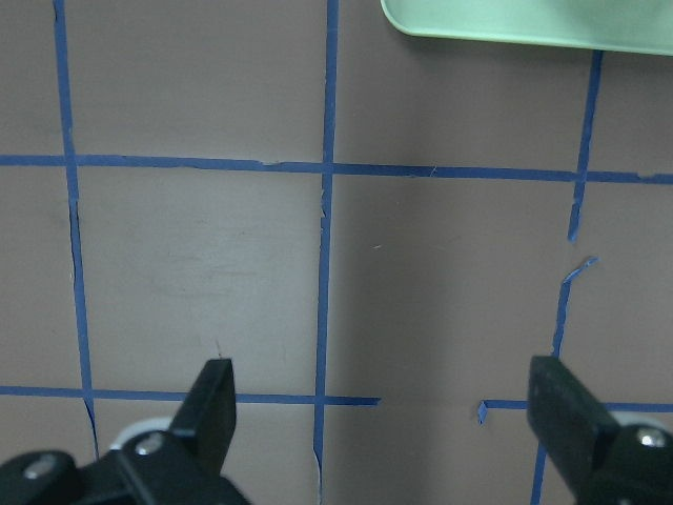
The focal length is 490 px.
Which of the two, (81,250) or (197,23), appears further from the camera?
(81,250)

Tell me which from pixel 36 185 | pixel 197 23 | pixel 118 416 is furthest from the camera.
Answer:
pixel 118 416

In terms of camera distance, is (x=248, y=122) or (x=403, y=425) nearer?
(x=248, y=122)

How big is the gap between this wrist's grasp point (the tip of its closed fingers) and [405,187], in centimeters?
32.1

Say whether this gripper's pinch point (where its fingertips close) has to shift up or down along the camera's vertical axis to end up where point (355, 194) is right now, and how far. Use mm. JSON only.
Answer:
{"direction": "up", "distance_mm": 92}

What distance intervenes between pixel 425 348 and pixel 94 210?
0.347 meters

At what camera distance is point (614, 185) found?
463mm

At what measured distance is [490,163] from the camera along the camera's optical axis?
0.458 metres

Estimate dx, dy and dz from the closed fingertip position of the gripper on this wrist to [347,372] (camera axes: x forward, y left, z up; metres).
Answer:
(0.341, 0.009, -0.086)

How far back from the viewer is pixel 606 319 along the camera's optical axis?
1.613ft

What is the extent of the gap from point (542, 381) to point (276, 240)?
14.08 inches

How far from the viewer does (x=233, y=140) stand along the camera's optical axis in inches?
17.70

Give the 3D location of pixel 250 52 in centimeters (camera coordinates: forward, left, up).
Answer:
(43.5, 8.4, 17.6)

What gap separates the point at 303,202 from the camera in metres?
0.462

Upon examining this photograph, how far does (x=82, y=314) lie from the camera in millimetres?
483

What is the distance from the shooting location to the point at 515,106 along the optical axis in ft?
1.467

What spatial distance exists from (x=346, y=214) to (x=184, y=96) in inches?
7.11

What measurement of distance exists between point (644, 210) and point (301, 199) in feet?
1.072

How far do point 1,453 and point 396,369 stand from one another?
1.404ft

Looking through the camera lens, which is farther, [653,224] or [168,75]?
[653,224]

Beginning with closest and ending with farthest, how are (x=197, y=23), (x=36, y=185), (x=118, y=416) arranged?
(x=197, y=23), (x=36, y=185), (x=118, y=416)

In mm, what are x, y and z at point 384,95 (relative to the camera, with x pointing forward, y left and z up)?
(444, -35, 140)

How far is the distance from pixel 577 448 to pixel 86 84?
475mm

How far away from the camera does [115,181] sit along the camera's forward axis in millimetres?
456

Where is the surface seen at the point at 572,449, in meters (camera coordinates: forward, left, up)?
(0.116, -0.054, -0.047)

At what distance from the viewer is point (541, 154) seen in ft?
1.497

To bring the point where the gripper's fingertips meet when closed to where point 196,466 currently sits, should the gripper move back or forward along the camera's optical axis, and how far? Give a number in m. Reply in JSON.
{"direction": "back", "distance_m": 0.068}
